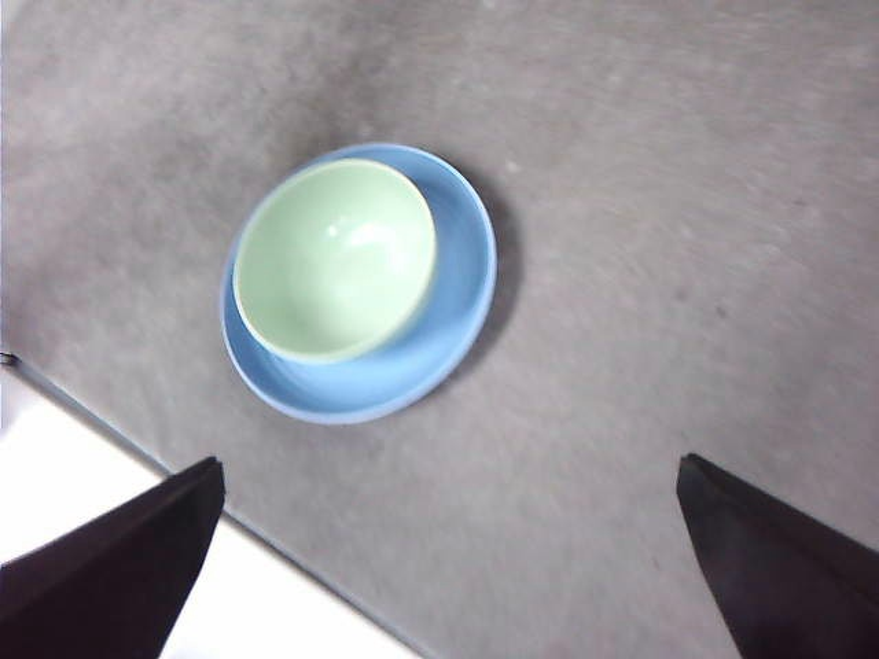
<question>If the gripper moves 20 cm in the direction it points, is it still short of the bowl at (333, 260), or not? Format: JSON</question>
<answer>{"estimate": true}</answer>
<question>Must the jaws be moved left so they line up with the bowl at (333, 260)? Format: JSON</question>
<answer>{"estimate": true}</answer>
